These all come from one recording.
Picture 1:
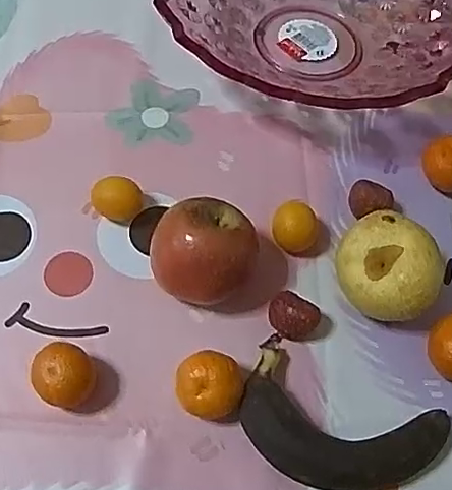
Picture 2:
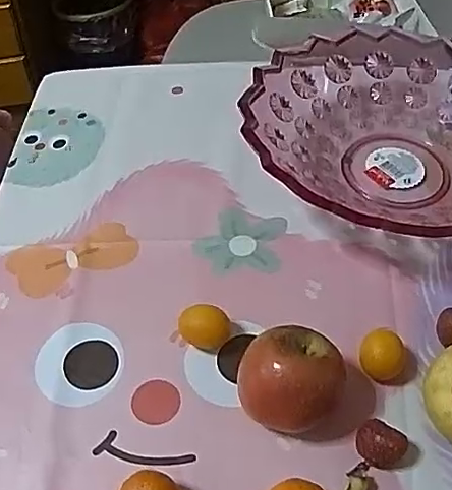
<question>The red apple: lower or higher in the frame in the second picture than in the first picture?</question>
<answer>Lower.</answer>
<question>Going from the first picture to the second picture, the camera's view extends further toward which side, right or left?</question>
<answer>Left.</answer>
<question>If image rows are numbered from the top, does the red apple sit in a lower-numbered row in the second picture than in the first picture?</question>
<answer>No.</answer>
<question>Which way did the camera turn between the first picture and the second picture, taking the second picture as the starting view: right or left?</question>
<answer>Right.</answer>
